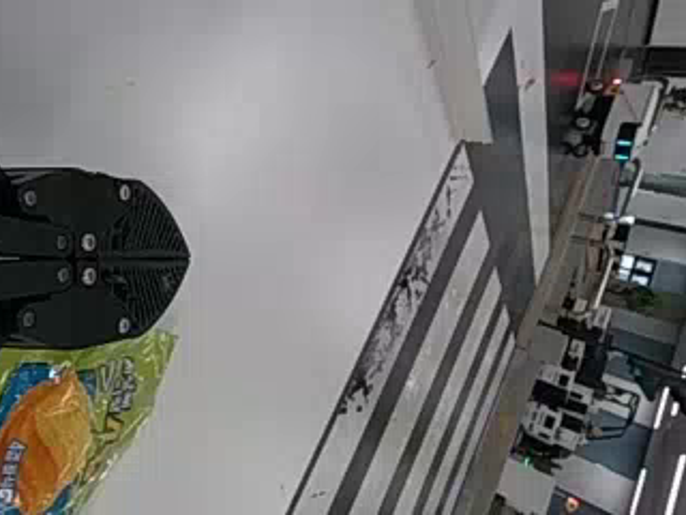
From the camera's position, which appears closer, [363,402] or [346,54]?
[346,54]

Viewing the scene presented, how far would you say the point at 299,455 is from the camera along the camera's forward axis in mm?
473

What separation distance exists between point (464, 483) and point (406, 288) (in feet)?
13.891

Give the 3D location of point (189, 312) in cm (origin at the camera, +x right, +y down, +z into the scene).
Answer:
(-10.1, 3.6, 30.4)

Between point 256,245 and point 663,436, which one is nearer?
point 256,245

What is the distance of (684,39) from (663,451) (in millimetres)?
8129

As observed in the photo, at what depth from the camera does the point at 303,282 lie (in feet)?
1.317

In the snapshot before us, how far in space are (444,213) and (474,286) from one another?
1.161 meters

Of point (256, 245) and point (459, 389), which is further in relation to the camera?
point (459, 389)

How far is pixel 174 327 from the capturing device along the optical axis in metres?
0.296

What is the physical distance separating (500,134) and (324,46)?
3.157 metres

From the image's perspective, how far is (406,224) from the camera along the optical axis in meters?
0.542

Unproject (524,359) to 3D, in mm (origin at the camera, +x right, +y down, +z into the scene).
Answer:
(2523, 1424, 6585)

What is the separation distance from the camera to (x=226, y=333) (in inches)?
13.30

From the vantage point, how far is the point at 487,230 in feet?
11.758

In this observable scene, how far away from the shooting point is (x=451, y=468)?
482.8 centimetres

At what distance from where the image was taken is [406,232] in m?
0.548

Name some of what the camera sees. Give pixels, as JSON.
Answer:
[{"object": "green bag", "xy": [121, 395]}]
